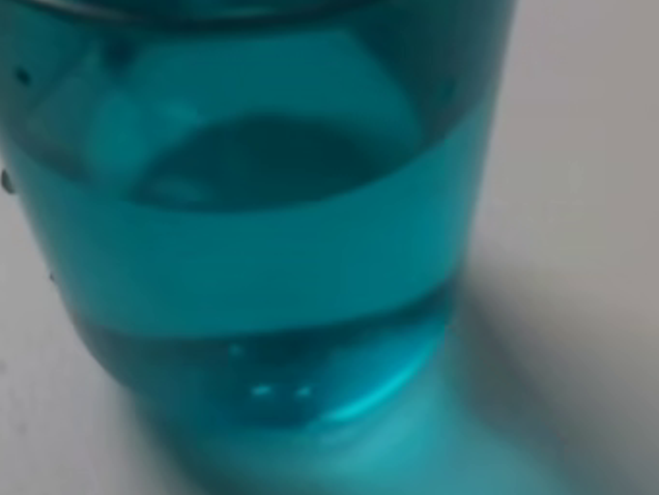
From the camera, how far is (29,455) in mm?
184

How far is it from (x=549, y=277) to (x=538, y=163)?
0.95 inches

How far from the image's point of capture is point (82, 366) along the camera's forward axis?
0.194 meters

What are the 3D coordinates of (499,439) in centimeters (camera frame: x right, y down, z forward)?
(2.6, 3.0, 18.5)

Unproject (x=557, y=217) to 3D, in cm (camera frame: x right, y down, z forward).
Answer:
(4.0, -0.5, 20.6)

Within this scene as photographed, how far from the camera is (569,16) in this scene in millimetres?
232

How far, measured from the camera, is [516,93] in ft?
0.728

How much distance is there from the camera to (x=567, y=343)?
0.192 m

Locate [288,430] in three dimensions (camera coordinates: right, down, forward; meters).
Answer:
(-0.006, 0.028, 0.184)

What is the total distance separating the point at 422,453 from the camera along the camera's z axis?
18.5 centimetres

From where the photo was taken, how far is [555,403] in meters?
0.188

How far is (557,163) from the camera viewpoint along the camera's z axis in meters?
0.212

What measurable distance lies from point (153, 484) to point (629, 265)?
8.6 cm

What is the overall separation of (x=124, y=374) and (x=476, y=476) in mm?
56

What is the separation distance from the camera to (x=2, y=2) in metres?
0.109
